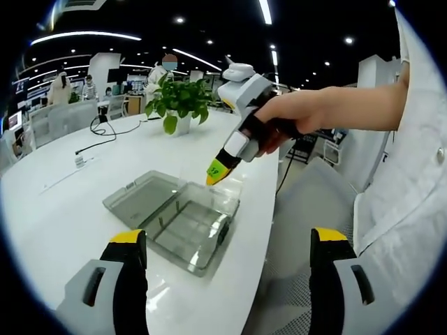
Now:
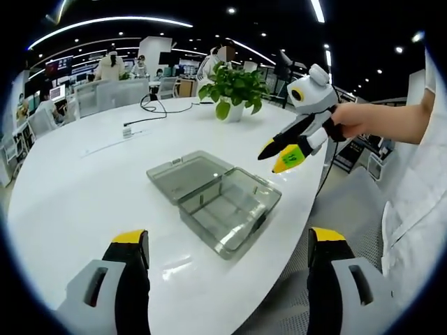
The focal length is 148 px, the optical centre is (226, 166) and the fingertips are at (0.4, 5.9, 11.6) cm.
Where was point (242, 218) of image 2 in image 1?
[205, 233]
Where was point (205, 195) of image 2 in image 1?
[164, 216]
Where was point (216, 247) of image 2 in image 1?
[188, 267]
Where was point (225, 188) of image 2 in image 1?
[182, 205]
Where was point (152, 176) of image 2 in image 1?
[109, 206]
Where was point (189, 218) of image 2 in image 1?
[153, 243]
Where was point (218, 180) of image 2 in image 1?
[173, 198]
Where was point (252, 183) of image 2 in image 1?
[208, 195]
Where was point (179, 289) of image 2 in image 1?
[165, 316]
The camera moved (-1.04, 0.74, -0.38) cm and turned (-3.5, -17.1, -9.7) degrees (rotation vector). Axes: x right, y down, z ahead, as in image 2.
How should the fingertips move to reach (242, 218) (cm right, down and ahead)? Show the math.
Match in image 1: (205, 233)
Lens distortion: small
Corrected for the turn = (205, 233) rotated by (3.5, 17.1, 9.7) degrees = (239, 221)
Parallax in x = 239 - 242 = -3 px, too small to triangulate
Depth by eye ≈ 26.6 cm
Right of the camera ≈ 2.8 cm
Down from the camera ≈ 9.8 cm
From the fingertips = (right, down, depth) - fingertips = (2.8, 9.8, 26.6) - (0.4, 5.9, 11.6) = (2.4, 3.9, 15.0) cm
Between the fingers? no
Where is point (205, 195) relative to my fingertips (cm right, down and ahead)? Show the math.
Match in image 1: (164, 216)
Lens distortion: small
Corrected for the turn = (164, 216) rotated by (3.5, 17.1, 9.7) degrees = (206, 196)
Parallax in x = 206 - 205 = 1 px, too small to triangulate
Depth by eye ≈ 27.5 cm
Right of the camera ≈ -4.1 cm
Down from the camera ≈ 5.5 cm
From the fingertips = (right, down, depth) - fingertips = (-4.1, 5.5, 27.5) - (0.4, 5.9, 11.6) = (-4.5, -0.4, 15.9) cm
Between the fingers? no
